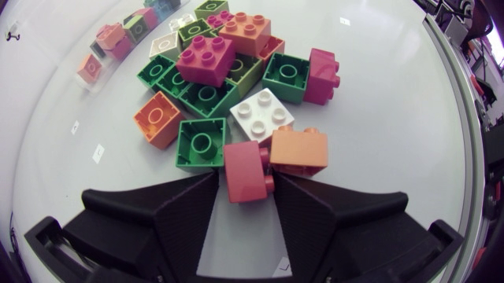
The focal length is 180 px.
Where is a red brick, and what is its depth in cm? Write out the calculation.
Position in the image: (242, 160)
Endpoints: (244, 142), (252, 199)
Size in the image = sqrt((252 - 244)**2 + (199 - 142)**2) = 58 px
Real size ~ 3.2 cm
Depth = focal length * real size / size in the image = 180 * 3.2 / 58 = 9.9 cm
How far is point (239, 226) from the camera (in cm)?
10.5
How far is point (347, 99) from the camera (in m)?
0.135
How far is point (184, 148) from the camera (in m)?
0.112
